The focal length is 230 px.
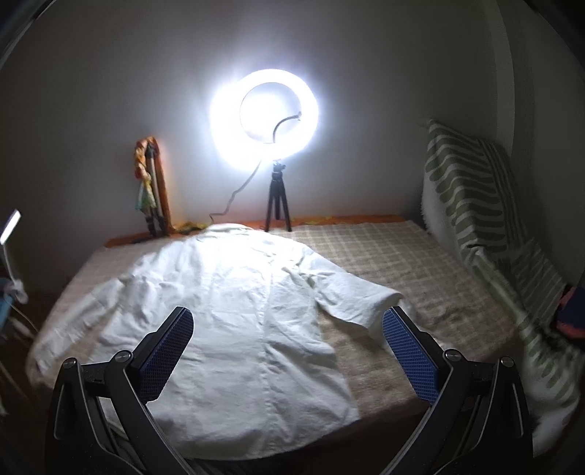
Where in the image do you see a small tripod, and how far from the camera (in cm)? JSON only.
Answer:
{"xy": [278, 205], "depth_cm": 69.5}

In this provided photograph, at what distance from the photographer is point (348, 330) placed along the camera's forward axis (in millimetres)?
363

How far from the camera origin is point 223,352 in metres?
0.320

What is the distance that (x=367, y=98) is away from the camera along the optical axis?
1.922 feet

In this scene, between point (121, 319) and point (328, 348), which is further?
point (121, 319)

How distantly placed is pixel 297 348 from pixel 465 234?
619 millimetres

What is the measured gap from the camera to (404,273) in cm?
49.3

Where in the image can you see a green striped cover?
[486, 219]

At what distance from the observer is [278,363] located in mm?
300

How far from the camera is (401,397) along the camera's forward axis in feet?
0.787

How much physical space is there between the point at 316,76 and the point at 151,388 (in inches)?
29.56

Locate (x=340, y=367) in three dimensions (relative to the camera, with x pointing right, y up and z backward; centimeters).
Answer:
(8.1, -19.1, -30.2)

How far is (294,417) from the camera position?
226 mm

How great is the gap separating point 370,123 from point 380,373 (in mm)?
701

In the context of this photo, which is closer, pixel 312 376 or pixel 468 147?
pixel 312 376

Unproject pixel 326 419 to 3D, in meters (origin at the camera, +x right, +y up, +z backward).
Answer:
(0.050, -0.226, -0.220)

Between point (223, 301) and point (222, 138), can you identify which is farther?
point (222, 138)

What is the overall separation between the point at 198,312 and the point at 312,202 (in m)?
0.518

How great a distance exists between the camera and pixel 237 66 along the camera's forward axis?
1.647ft
